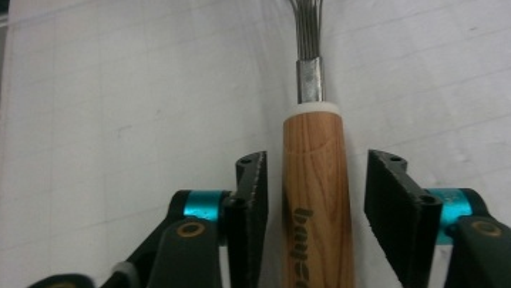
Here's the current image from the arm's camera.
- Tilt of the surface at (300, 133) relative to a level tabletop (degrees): 22
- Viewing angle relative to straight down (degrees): 26
